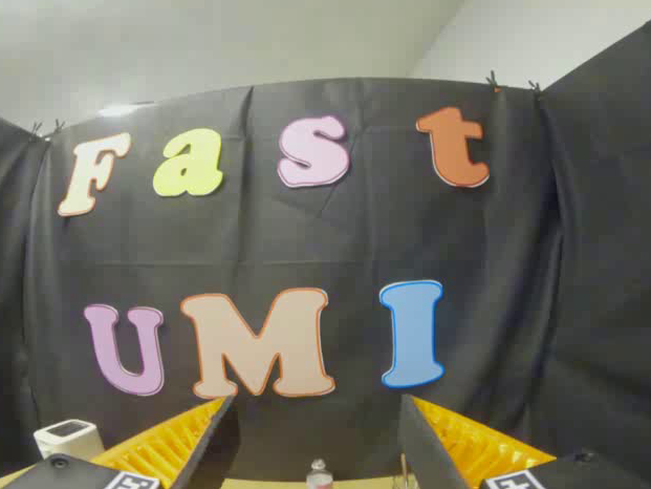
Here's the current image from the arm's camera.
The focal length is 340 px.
Let me know the depth of the spot at pixel (x=131, y=41). I need it in centimetres.

155.9

Where along the depth axis is the spot at pixel (x=390, y=405), counting from the camera? I need it in centimetres.

77.6

Compute the norm of the vector from the spot at pixel (x=218, y=346) to the spot at pixel (x=131, y=41). I need it in centimetres.

222.8

What is the depth value of the spot at pixel (x=218, y=346)? I need it in centimetres.

79.7

Which one is more in the foreground, the spot at pixel (x=329, y=486) or the spot at pixel (x=405, y=27)?

spot at pixel (x=329, y=486)

Please verify whether the lens is less than 80 centimetres from the spot at pixel (x=414, y=24).

No.

Tell me the distance from the camera to the spot at pixel (x=201, y=390). I need it in centimetres.

77.3

